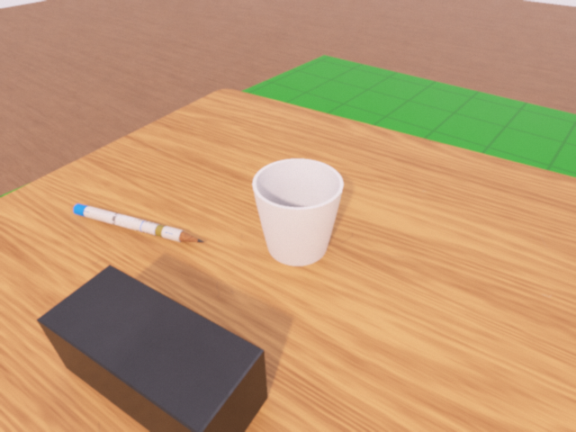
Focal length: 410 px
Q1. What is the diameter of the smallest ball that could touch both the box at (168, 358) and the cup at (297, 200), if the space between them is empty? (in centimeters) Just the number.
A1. 7.8

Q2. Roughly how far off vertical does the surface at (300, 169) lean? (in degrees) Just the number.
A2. 6

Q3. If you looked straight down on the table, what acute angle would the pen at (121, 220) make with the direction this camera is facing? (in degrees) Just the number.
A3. 69

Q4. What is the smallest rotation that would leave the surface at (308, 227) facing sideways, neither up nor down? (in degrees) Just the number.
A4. 8

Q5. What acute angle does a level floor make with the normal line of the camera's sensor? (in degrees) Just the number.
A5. 39

